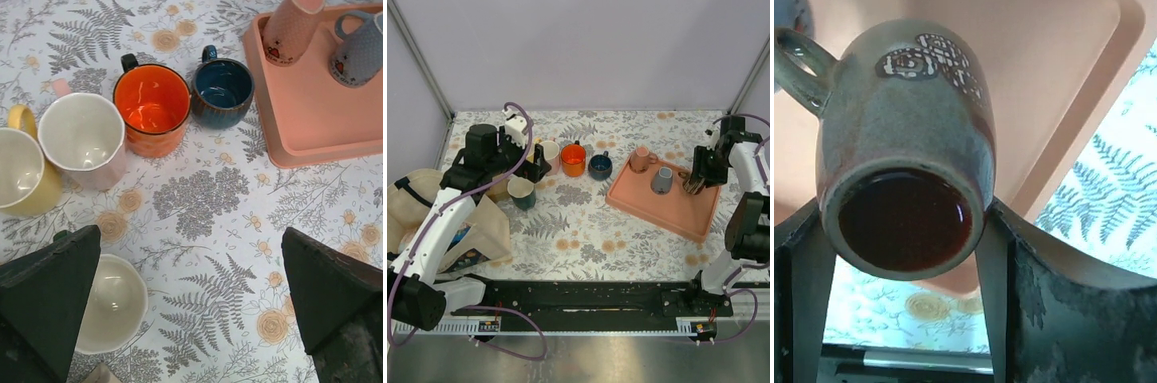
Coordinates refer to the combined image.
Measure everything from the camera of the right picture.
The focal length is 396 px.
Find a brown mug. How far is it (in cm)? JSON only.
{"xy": [910, 119], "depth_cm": 10.3}
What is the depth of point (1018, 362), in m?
0.085
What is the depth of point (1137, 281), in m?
0.064
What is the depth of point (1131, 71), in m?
0.182
